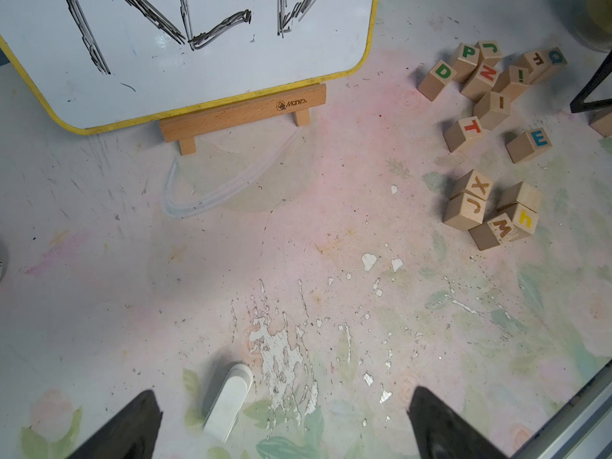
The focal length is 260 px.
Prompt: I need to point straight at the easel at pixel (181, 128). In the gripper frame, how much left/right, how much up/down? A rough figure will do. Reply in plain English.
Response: Aligning the claw with the easel at pixel (181, 128) in the end effector's frame takes 4 inches left and 3 inches up.

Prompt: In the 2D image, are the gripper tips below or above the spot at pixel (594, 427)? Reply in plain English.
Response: The gripper tips appear above the spot at pixel (594, 427) in the 2D image.

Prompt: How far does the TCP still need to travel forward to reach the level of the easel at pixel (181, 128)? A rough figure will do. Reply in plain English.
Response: Only counting the approach direction, the easel is forward of the fingertip plane by 9 inches.

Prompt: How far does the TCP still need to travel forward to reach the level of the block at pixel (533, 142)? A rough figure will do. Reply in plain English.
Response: Only counting the approach direction, the block at pixel (533, 142) is forward of the fingertip plane by 11 inches.

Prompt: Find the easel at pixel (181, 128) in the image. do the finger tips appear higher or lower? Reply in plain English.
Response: The finger tips are lower in the image.

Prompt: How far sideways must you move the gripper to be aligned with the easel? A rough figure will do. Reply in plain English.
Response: The lateral shift required before the jaws line up with the easel is 4 inches left.

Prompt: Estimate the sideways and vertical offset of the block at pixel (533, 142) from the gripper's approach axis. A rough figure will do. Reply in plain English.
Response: In the gripper's own frame, pointing the fingers straight at the block at pixel (533, 142) calls for a shift of 13 inches right and 2 inches up.

